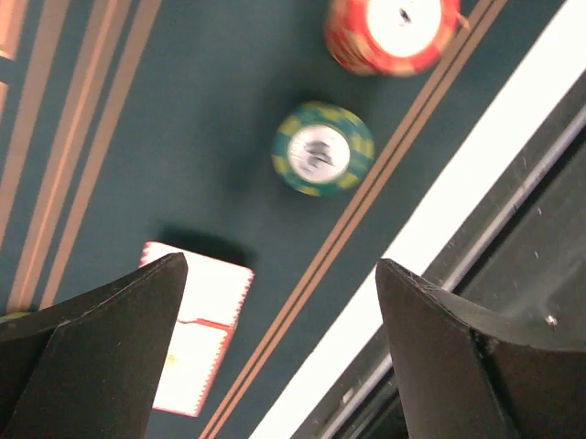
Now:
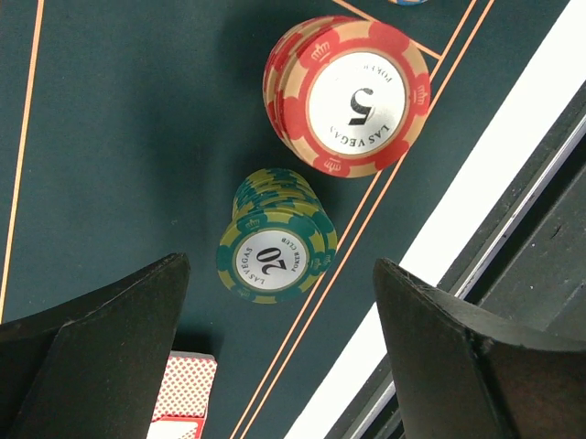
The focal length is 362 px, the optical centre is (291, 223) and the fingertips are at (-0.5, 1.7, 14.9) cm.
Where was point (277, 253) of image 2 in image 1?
[325, 148]
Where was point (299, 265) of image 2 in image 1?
[342, 162]
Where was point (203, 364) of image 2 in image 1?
[240, 273]
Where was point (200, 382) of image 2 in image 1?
[234, 293]
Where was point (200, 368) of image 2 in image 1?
[237, 276]
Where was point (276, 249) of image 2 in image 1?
[323, 143]
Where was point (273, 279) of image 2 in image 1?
[319, 172]
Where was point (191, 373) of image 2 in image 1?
[229, 280]
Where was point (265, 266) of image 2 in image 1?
[314, 159]
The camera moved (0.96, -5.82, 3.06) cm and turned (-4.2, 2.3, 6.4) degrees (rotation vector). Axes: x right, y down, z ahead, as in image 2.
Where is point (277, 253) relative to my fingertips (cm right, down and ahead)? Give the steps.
In image 1: (325, 148)
Lens distortion: small
Without the rotation = (325, 148) rotated by (4.2, -2.3, -6.4) degrees = (301, 118)
Parallax in y = 118 - 253 = -135 px
Pixels from centre = 118 - 223 = -105 px
Depth = (focal length × move down - pixels from centre × move ahead) / parallax = (362 × (-5.82) - (-105) × 3.06) / (-135) = (-2106.84 - (-321.3)) / (-135) = -1785.54 / (-135) = 13.2 cm
Right of the camera = (x - centre x) × depth / focal length = (277 - 291) × 13.2 / 362 = -0.5 cm
Down from the camera = (y - centre y) × depth / focal length = (253 - 223) × 13.2 / 362 = 1.1 cm
From the fingertips = (right, down, depth) - fingertips = (-0.5, 1.1, 13.2) - (-0.5, 1.7, 14.9) = (0.0, -0.6, -1.7) cm
Between the fingers? maybe
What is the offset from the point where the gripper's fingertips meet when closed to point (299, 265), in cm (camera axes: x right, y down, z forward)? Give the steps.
In image 1: (342, 162)
Lens distortion: small
Without the rotation = (342, 162) rotated by (4.2, -2.3, -6.4) degrees = (319, 130)
Parallax in y = 130 - 265 = -135 px
Pixels from centre = 130 - 223 = -93 px
Depth = (focal length × move down - pixels from centre × move ahead) / parallax = (362 × (-5.82) - (-93) × 3.06) / (-135) = (-2106.84 - (-284.58)) / (-135) = -1822.26 / (-135) = 13.5 cm
Right of the camera = (x - centre x) × depth / focal length = (299 - 291) × 13.5 / 362 = 0.3 cm
Down from the camera = (y - centre y) × depth / focal length = (265 - 223) × 13.5 / 362 = 1.6 cm
From the fingertips = (right, down, depth) - fingertips = (0.3, 1.6, 13.5) - (-0.5, 1.7, 14.9) = (0.8, -0.1, -1.4) cm
Between the fingers? maybe
